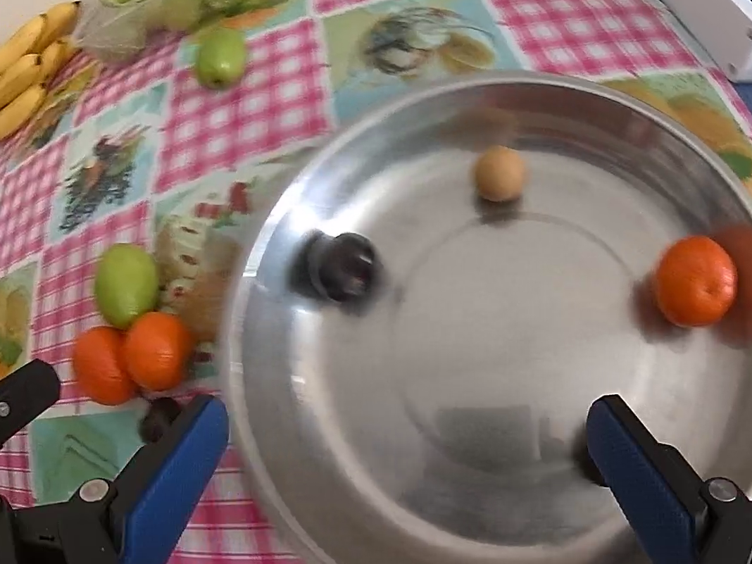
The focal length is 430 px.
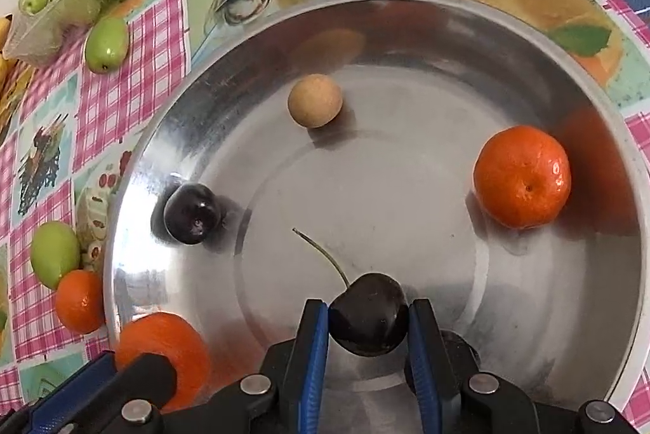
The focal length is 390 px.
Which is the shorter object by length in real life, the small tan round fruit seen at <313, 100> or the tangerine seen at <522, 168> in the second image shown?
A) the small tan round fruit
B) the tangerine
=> A
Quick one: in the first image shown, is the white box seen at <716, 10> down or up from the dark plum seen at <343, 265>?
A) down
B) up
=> B
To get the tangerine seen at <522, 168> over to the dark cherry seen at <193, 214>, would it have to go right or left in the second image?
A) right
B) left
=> B
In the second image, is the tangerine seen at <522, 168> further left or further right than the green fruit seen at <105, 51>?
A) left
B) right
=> B
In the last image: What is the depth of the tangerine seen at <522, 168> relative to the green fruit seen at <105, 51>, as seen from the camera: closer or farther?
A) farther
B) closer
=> B
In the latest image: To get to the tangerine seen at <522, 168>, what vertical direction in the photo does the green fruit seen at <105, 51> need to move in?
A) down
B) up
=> A
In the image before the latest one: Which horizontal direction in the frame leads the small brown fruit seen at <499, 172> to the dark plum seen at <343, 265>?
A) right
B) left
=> B
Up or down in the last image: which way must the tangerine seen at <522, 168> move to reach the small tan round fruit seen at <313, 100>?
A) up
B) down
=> A
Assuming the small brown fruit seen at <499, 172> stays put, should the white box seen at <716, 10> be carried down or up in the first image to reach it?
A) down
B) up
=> A
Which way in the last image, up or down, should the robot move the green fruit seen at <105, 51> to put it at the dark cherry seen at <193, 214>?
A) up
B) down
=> B
